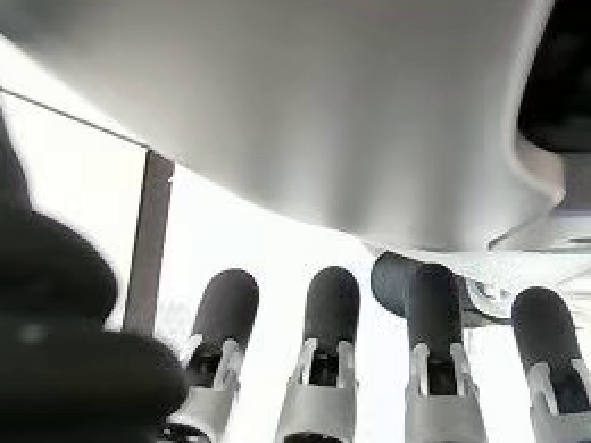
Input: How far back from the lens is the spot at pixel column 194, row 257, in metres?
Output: 0.606 m
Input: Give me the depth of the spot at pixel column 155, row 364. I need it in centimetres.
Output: 6.8 cm
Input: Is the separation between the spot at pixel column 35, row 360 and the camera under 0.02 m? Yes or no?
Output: no
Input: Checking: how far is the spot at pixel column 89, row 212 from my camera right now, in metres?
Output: 0.508 m
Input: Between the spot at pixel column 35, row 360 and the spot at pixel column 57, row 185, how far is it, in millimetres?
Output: 439 mm
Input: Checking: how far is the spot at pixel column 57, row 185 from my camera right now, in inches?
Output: 18.7 in
